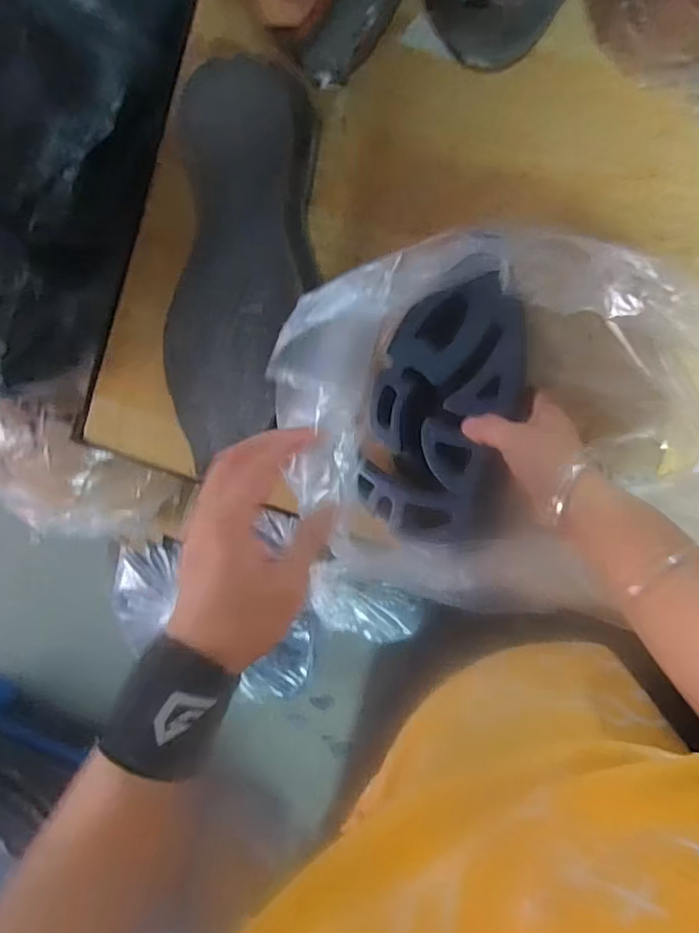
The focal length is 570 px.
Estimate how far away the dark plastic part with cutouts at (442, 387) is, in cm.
43.8
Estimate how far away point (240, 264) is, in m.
0.438
